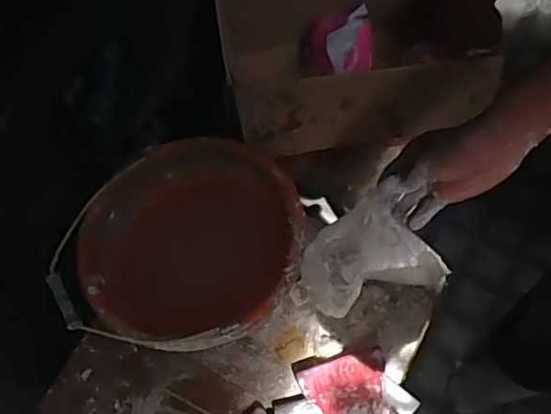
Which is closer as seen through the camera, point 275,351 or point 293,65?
point 275,351

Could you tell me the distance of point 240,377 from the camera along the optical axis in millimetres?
782

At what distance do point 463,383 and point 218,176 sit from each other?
724 millimetres

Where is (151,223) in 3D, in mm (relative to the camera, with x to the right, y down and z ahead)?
(-159, 22, 735)

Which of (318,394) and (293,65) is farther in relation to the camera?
(293,65)

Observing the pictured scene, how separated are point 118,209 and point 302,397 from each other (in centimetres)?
34.9

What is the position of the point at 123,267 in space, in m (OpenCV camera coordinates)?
(-0.191, 0.078, 0.715)

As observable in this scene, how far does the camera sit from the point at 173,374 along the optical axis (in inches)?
31.45

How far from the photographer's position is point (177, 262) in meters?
0.735

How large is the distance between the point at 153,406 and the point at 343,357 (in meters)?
0.274

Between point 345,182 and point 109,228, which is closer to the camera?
point 109,228

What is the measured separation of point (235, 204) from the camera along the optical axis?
0.744m

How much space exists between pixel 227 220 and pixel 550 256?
827 millimetres

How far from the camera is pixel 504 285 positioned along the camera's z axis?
1.205 metres

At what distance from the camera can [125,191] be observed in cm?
73.0

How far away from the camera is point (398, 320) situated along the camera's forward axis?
2.575 ft

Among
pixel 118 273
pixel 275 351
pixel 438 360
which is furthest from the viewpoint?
pixel 438 360

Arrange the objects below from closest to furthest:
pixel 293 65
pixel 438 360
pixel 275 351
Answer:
1. pixel 275 351
2. pixel 293 65
3. pixel 438 360

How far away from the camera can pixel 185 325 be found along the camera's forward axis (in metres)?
0.716

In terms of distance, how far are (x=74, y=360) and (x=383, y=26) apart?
0.686 meters

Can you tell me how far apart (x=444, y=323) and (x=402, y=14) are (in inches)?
25.76

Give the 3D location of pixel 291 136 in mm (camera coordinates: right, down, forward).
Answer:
(22, -92, 765)

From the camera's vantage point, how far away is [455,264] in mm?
1264
